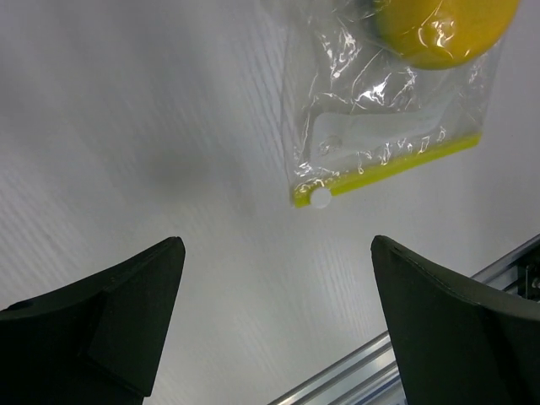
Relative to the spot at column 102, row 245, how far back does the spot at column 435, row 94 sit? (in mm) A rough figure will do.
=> 49 millimeters.
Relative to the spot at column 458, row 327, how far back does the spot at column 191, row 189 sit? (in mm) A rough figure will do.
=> 117 millimeters.
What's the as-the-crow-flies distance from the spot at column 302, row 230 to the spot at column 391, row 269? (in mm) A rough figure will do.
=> 112 millimeters.
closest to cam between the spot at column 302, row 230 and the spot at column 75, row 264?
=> The spot at column 75, row 264.
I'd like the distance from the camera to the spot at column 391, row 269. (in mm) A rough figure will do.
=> 125 millimeters.
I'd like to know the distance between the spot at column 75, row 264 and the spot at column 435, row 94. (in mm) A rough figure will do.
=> 261 millimeters.
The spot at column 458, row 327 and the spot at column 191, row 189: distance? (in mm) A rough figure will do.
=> 154 millimeters.
